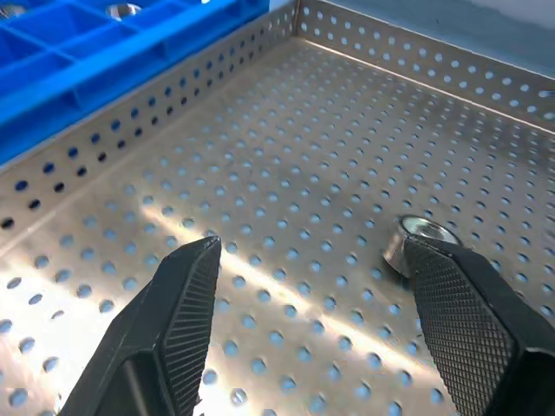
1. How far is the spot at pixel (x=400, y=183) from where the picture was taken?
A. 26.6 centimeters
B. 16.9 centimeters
A.
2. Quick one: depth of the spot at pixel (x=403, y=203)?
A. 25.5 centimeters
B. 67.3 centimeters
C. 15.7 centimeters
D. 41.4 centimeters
A.
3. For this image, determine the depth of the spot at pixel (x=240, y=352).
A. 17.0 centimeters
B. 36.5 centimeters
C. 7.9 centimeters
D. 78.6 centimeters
A.
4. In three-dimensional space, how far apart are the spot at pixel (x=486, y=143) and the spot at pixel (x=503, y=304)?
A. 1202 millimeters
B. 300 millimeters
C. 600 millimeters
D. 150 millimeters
B.
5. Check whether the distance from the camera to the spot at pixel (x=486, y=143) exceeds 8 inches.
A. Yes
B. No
A.
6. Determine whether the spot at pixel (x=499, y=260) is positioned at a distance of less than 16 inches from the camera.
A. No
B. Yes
B.
